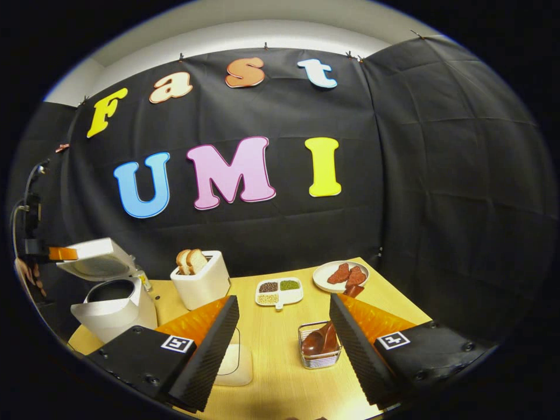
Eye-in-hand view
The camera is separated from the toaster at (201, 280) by 46.7cm.
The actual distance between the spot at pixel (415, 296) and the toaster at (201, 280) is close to 99.2cm.
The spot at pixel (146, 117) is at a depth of 62.2cm.
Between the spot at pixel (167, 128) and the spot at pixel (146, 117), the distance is 17.0cm.
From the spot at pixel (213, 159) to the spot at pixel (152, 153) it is 30.6cm.
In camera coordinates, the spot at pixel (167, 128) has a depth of 66.0cm.
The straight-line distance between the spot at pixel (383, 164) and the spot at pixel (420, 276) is 71.2cm.
